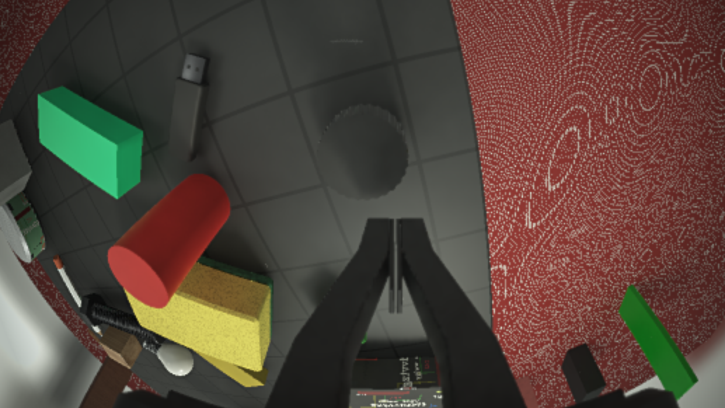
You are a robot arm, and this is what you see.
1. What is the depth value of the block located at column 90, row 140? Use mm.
117
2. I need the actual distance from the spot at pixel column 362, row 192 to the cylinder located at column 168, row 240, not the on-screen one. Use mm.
85
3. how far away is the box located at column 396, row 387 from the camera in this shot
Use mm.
194
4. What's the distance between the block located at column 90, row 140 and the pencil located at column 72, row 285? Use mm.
256
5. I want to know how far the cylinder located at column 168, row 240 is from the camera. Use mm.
106
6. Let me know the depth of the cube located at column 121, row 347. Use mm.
233
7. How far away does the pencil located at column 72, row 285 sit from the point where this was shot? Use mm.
228
